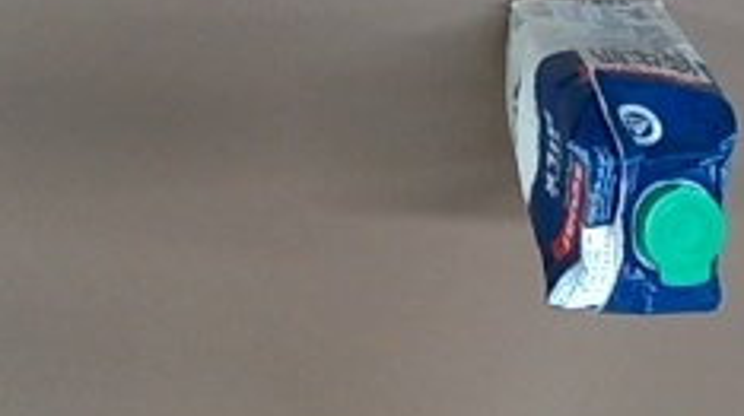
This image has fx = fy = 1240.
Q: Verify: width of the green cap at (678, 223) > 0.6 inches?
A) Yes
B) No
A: A
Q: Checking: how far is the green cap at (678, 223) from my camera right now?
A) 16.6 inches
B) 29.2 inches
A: A
